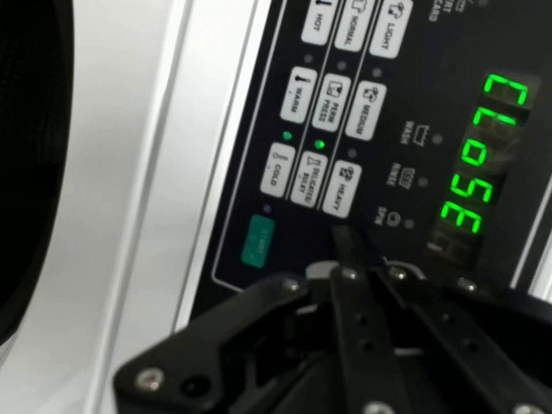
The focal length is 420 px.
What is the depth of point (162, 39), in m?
0.214
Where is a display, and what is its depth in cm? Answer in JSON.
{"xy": [480, 156], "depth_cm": 16.3}
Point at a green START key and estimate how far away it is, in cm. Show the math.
Pixel: (257, 241)
Edges: (250, 266), (264, 216)
Span in the image = sqrt((264 - 250)^2 + (266 - 216)^2) = 52 px
True span: about 2.4 cm
Distance = focal length * true span / span in the image = 420 * 2.4 / 52 = 19.4 cm
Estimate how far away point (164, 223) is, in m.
0.216
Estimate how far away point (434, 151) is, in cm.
16.8
